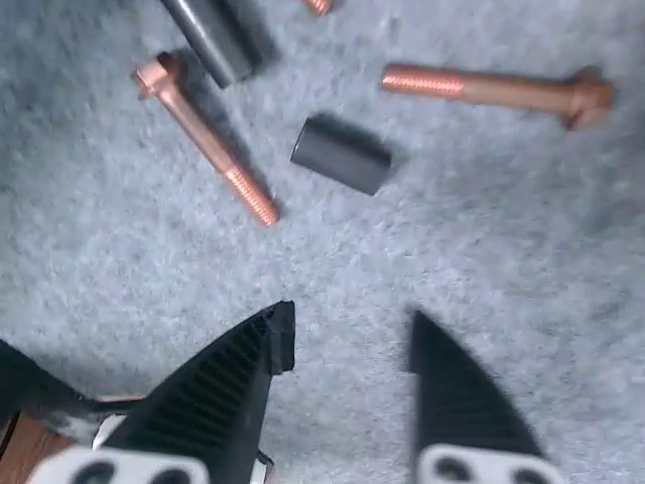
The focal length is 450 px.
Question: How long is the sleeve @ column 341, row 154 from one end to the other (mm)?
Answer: 35 millimeters.

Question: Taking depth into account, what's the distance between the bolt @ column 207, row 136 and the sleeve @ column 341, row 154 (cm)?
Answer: 4.9 centimeters.

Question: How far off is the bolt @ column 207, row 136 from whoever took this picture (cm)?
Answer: 16.6 centimeters.

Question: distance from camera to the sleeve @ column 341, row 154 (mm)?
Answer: 164 millimeters.

